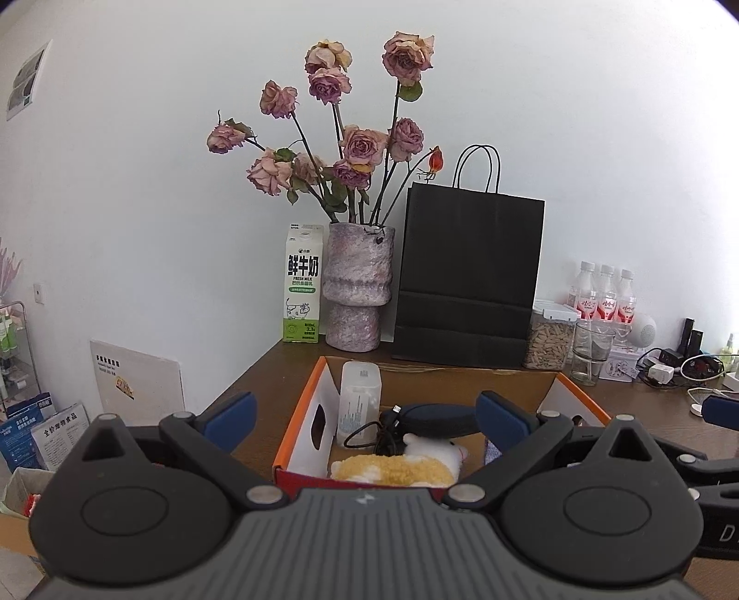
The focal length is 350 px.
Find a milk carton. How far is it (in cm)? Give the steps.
Position in the image: (301, 284)
Edges: (300, 342), (305, 225)
Size in the image = sqrt((305 - 300)**2 + (342 - 225)**2) = 117 px
Real size ~ 23.4 cm
Depth = focal length * real size / size in the image = 350 * 23.4 / 117 = 70.0 cm
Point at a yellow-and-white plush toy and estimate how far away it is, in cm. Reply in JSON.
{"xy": [397, 469], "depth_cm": 25.3}
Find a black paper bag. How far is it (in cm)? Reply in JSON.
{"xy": [469, 277], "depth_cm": 61.1}
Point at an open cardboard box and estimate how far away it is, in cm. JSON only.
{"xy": [303, 418], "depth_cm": 29.7}
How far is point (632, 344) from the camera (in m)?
0.648
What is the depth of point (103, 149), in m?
0.750
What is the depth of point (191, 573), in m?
0.035
